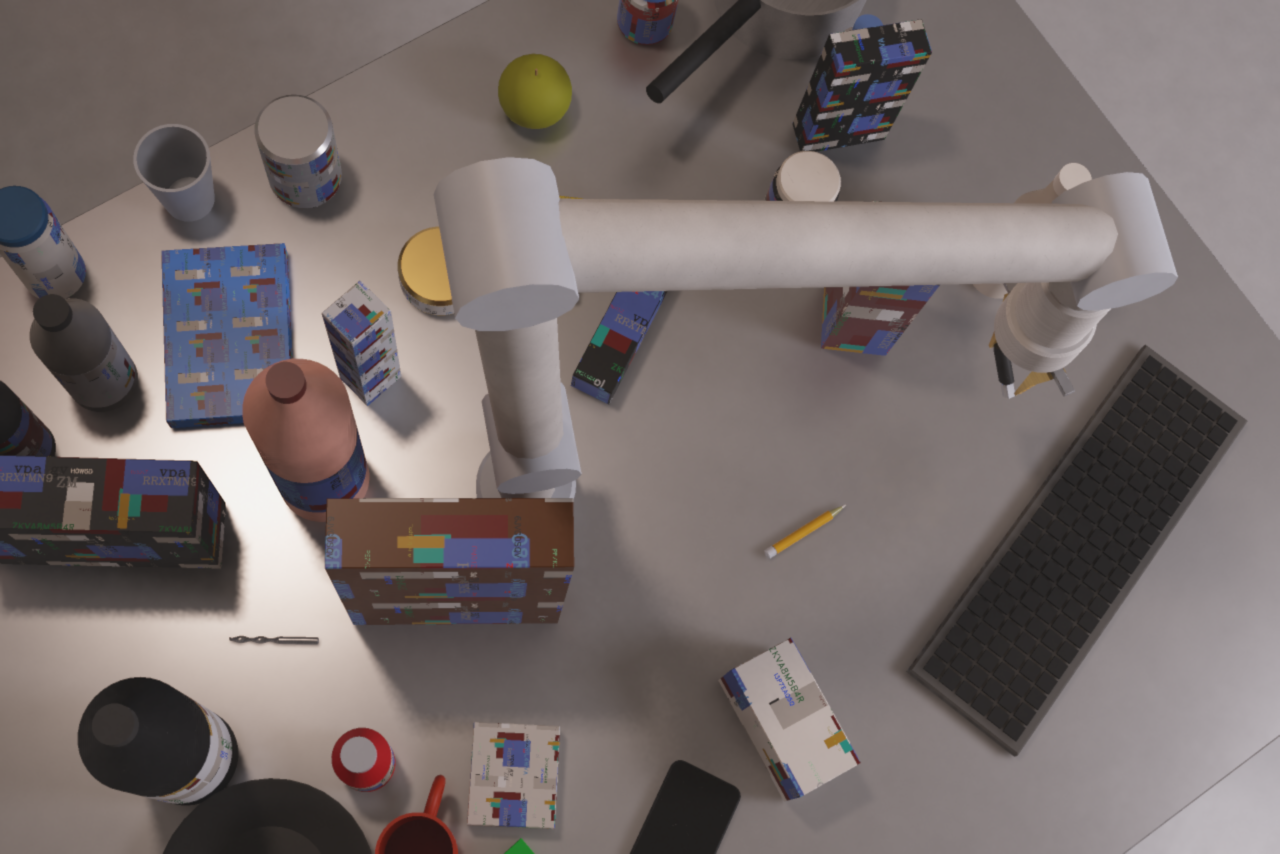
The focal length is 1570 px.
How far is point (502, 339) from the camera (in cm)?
100.7
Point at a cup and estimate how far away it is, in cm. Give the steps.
Location: (176, 168)
Edge pixels: (149, 131), (211, 206)
Span in pixels = √((211 - 149)² + (206 - 131)²) = 97 px
True span ≈ 9.3 cm
Distance from the camera = focal length × true span / span in pixels = 1570 × 9.3 / 97 = 150.5 cm
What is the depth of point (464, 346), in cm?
156.9
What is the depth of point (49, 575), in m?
1.467
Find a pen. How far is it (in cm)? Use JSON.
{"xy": [802, 532], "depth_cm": 154.0}
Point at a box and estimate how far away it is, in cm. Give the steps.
Location: (788, 720)
Edge pixels: (754, 657), (823, 783)
Span in pixels = √((823 - 754)² + (783 - 657)²) = 144 px
True span ≈ 12.8 cm
Distance from the camera = focal length × true span / span in pixels = 1570 × 12.8 / 144 = 139.6 cm
